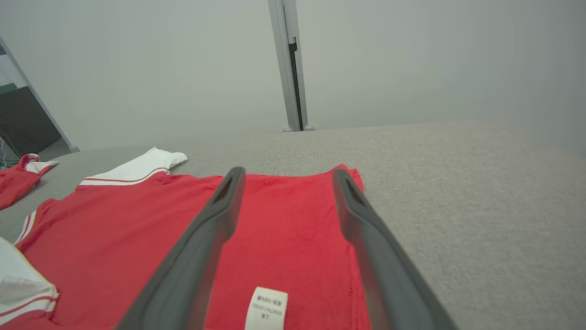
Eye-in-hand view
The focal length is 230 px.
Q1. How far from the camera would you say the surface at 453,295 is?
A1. 15.3 cm

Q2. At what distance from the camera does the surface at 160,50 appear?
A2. 65.3 cm

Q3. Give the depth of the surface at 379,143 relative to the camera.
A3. 34.1 cm

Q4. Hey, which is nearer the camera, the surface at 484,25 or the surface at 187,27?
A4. the surface at 484,25

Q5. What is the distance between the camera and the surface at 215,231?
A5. 7.3 cm

